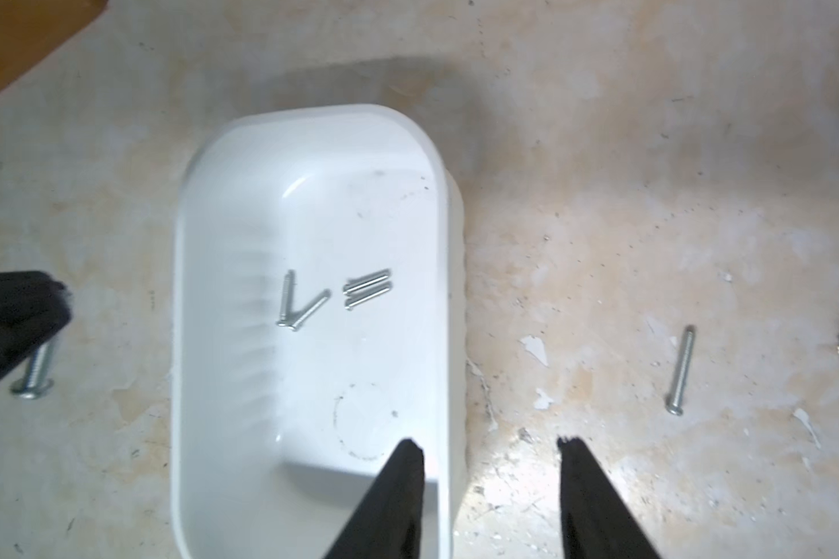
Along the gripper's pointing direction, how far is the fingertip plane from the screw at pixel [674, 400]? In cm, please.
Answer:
~9.2 centimetres.
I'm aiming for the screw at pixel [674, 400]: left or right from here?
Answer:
Right.
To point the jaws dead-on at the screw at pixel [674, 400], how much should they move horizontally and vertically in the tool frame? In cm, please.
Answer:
Right by 11.1 centimetres, then down by 7.8 centimetres.
